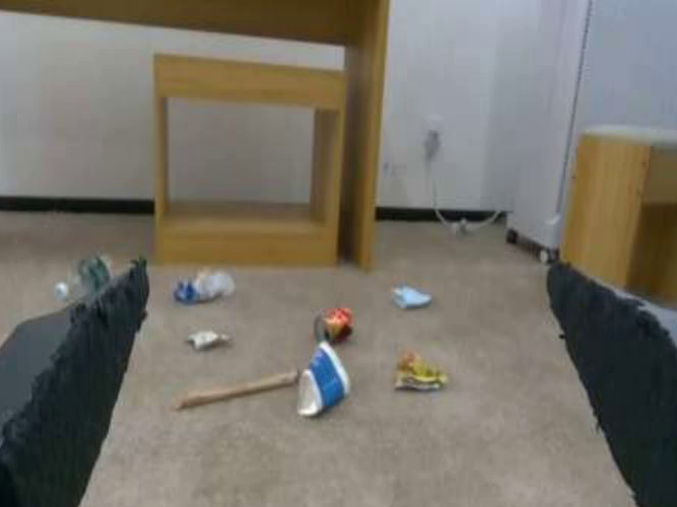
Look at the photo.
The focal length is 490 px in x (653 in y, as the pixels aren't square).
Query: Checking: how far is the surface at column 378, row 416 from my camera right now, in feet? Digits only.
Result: 3.0
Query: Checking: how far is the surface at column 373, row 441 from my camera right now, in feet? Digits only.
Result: 2.8
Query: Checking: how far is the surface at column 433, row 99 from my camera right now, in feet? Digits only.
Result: 7.5
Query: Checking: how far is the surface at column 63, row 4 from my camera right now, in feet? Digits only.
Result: 5.1
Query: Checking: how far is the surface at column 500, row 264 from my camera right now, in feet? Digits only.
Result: 6.1
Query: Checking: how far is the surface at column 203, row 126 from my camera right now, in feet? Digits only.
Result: 6.6
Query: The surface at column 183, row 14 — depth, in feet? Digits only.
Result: 5.4
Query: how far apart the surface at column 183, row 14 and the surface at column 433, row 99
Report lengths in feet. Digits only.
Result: 3.8
